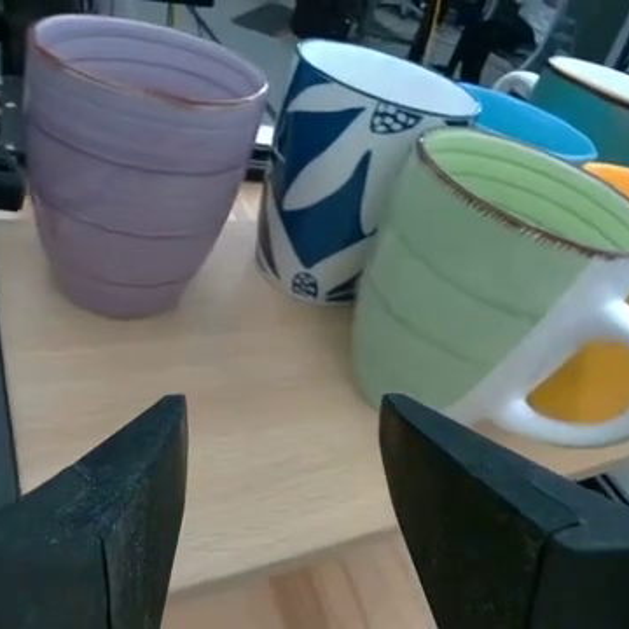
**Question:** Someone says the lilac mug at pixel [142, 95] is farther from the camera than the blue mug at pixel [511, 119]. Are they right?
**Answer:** no

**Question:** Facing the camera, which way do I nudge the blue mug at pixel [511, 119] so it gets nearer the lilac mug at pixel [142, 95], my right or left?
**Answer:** right

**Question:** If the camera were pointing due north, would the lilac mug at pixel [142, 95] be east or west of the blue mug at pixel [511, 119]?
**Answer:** west

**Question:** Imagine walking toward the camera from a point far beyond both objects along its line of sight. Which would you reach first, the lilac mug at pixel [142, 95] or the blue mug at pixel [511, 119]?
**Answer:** the blue mug

